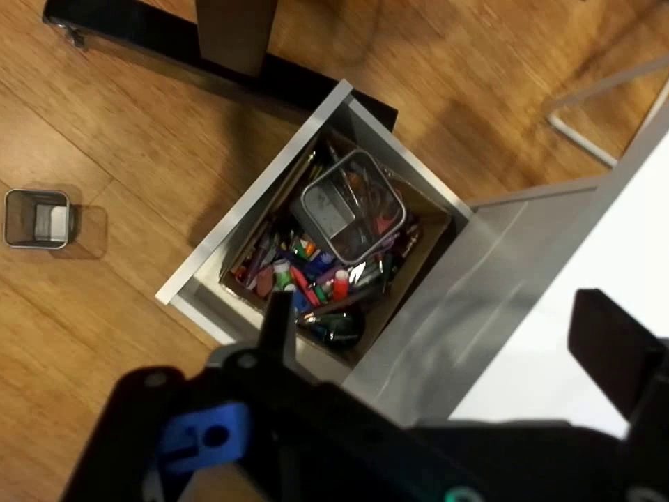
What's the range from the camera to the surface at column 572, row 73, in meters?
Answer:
Approximately 1.19 meters.
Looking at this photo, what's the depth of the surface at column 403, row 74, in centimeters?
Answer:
Approximately 111 centimeters.
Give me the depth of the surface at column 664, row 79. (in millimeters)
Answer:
Approximately 1243 millimeters.
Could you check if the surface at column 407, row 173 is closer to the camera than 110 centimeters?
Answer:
Yes.
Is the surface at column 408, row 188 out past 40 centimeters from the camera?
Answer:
Yes.
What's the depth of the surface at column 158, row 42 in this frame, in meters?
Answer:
Approximately 0.89 meters.
